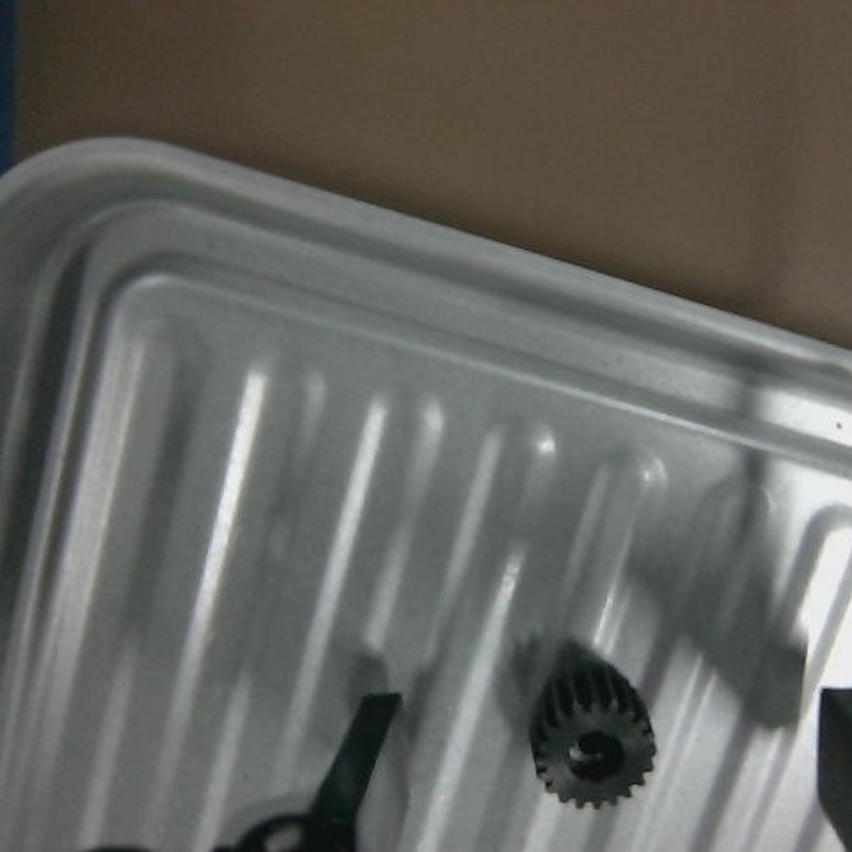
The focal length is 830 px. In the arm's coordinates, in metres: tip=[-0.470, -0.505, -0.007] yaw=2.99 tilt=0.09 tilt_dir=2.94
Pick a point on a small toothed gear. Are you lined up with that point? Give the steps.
Small toothed gear: at (591, 735)
Where the gripper would land: (607, 723)
Offset right in the image ≈ -0.005 m
Offset up in the image ≈ 0.006 m
Image right, in the arm's axes = (cos(yaw), sin(yaw)) = (cos(2.99), sin(2.99)) = (-0.989, 0.151)
Image up, in the arm's axes = (-sin(yaw), cos(yaw)) = (-0.151, -0.989)
Move = offset right * image right + offset up * image up = -0.005 * (-0.989, 0.151) + 0.006 * (-0.151, -0.989) = (0.004, -0.007) m
New position = tip + move = (-0.470, -0.505) + (0.004, -0.007) = (-0.466, -0.512) m
Length of the move = sqrt(0.004^2 + (-0.007)^2) = 0.008 m
Lined up (within 0.02 m)? 0.008 < 0.02, so yes
